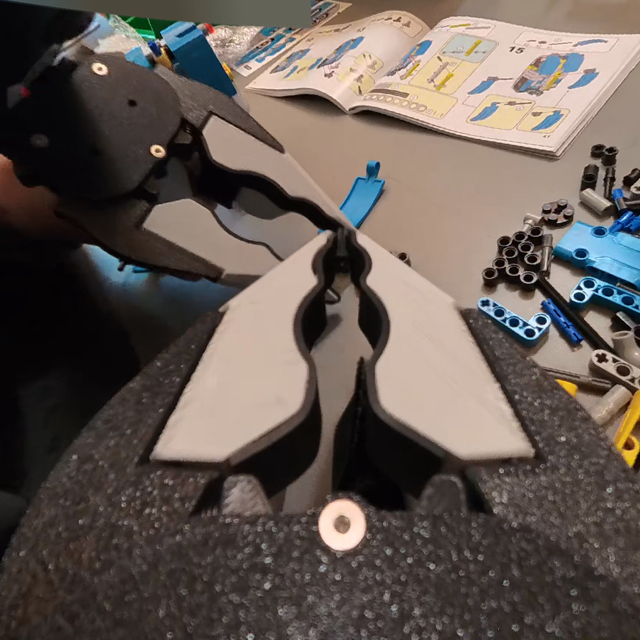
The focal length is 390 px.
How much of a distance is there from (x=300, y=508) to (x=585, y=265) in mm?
172

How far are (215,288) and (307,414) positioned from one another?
8.78 inches

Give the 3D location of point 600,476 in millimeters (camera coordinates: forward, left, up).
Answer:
(61, -44, -24)

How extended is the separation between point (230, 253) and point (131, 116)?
0.075 meters

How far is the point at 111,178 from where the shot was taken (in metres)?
0.170

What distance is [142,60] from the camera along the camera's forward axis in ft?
1.142

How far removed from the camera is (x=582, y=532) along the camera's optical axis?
56 mm

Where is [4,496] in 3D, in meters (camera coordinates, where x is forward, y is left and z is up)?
(0.210, 0.148, -0.081)

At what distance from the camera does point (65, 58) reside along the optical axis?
0.167 metres

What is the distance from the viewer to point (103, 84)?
0.563 ft

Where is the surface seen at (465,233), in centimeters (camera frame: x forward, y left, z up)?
(21.9, -8.6, 5.2)

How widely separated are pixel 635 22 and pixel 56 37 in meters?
0.362

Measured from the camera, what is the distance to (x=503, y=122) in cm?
24.5

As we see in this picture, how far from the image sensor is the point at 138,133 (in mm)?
175

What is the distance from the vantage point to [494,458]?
6.5 centimetres

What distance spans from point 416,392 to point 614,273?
0.151 m

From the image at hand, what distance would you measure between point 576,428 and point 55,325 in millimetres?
344

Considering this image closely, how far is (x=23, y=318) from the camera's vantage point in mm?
305
